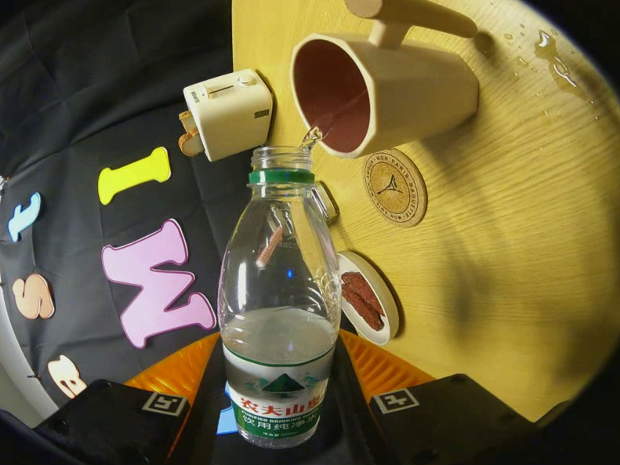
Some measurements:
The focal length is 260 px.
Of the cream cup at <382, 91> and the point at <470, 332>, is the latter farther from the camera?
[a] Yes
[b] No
a
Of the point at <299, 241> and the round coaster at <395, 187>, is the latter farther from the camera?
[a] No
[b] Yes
b
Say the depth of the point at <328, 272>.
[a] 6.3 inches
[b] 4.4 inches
b
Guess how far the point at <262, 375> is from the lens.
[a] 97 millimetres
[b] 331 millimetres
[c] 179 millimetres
a
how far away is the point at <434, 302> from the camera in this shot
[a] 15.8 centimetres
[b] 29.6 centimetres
b
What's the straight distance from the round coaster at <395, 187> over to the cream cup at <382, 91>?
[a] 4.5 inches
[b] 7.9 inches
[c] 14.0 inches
b
